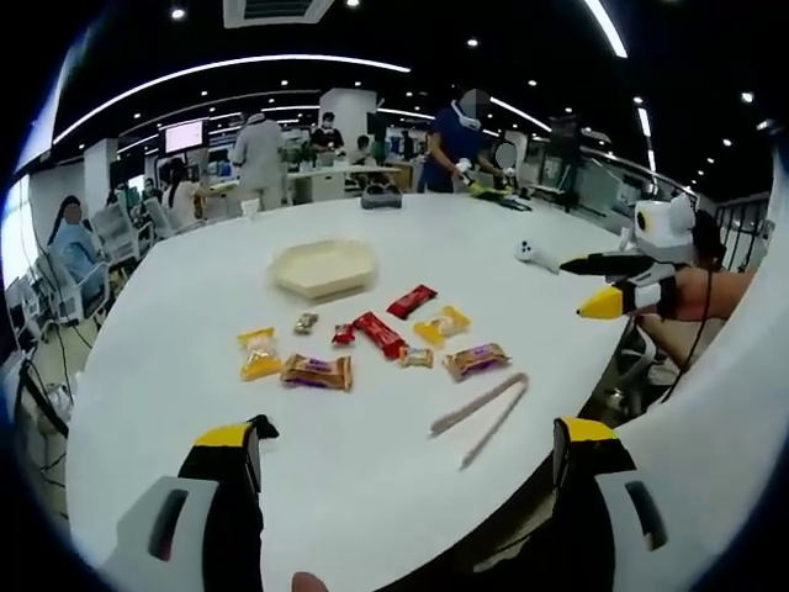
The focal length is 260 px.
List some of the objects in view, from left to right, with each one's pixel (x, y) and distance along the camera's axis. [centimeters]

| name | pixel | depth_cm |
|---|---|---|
| yellow wrapped candy | [263, 359] | 28.2 |
| brown candy bar | [298, 369] | 26.4 |
| beige octagonal tray | [322, 269] | 49.9 |
| small red candy | [343, 333] | 33.1 |
| monitor screen | [376, 123] | 328.8 |
| red candy bar | [385, 338] | 33.2 |
| red candy bar | [404, 306] | 39.5 |
| yellow wrapped candy | [450, 322] | 36.1 |
| brown candy bar | [464, 364] | 29.7 |
| white game controller | [527, 252] | 61.2 |
| monitor screen | [565, 137] | 142.1 |

